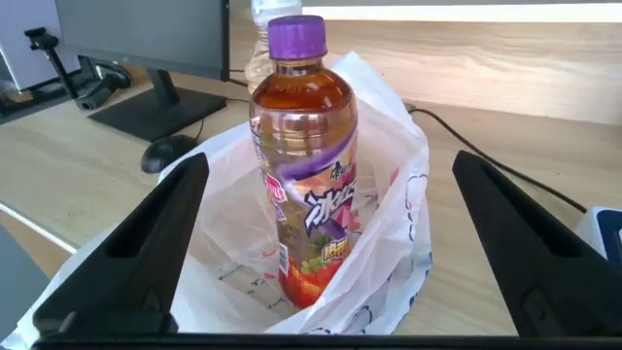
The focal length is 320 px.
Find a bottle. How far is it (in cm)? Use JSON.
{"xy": [303, 102], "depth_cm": 15.2}
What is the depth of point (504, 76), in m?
0.49
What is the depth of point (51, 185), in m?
0.46
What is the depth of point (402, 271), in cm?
24.7
